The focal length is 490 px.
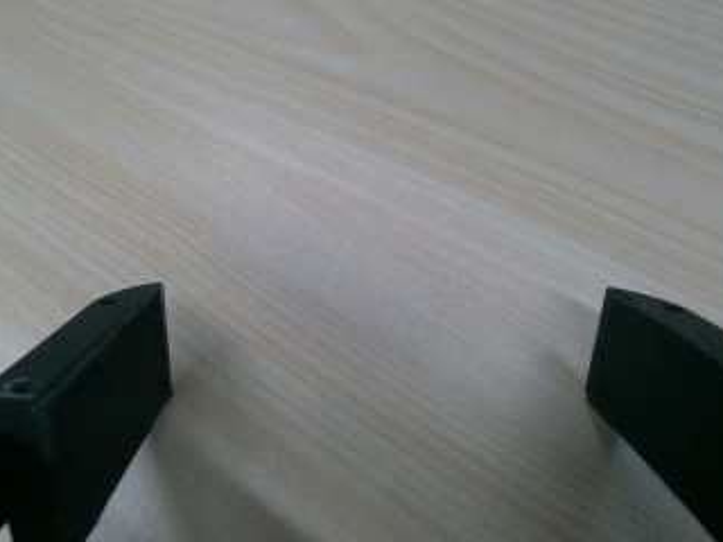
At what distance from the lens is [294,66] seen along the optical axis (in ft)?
0.476

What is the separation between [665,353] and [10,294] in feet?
0.411

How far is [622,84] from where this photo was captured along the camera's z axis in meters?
0.147

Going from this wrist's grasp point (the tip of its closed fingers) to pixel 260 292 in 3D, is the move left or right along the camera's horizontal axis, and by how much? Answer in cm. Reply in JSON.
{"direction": "left", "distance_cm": 2.4}

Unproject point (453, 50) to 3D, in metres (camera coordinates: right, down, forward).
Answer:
(0.028, -0.067, 0.151)

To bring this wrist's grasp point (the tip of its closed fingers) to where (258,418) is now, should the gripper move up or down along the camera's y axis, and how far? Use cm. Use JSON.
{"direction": "down", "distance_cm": 2.3}

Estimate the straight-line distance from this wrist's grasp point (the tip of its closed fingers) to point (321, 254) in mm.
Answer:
15

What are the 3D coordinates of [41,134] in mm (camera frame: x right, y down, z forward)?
(-87, -37, 128)

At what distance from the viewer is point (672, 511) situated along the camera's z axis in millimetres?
93

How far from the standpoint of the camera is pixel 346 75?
0.144 meters

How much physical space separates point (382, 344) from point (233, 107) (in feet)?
0.262

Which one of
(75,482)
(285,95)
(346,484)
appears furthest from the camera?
(285,95)

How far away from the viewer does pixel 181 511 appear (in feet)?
0.286

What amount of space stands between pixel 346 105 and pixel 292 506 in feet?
0.338

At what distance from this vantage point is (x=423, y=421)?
9.8 centimetres

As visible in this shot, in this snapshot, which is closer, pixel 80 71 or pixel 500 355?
pixel 500 355

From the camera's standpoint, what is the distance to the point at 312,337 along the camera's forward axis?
0.344 ft

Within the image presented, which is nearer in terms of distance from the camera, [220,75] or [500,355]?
[500,355]

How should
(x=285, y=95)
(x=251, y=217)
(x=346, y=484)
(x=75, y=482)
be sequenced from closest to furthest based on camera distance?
(x=75, y=482), (x=346, y=484), (x=251, y=217), (x=285, y=95)

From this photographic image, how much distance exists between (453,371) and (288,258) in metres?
0.044

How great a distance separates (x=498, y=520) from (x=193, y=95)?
129mm

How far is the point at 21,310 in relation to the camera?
0.104 metres

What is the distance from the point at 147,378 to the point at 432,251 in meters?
0.068

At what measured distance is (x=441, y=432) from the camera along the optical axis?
97mm

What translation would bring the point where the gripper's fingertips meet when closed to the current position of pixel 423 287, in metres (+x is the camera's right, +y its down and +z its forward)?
(0.013, -0.003, -0.001)

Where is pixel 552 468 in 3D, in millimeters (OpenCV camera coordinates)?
(36, 37, 95)

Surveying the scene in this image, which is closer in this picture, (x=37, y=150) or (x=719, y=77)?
(x=37, y=150)
